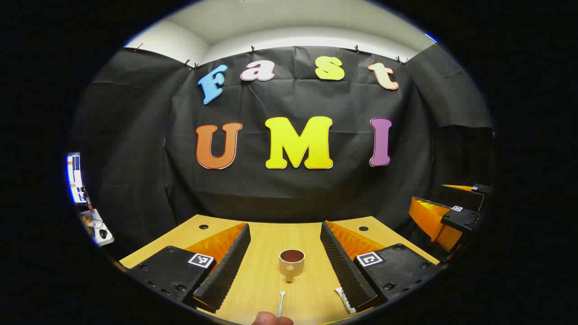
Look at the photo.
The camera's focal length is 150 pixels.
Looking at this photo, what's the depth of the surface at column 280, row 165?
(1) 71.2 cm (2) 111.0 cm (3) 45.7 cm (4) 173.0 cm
1
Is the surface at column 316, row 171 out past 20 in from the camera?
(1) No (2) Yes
2
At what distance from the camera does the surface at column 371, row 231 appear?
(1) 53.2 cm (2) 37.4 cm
1
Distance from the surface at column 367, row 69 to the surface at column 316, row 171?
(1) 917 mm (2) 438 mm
1
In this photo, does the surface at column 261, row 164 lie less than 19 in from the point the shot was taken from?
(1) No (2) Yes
1
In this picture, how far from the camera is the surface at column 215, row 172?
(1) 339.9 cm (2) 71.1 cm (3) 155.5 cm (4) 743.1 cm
2
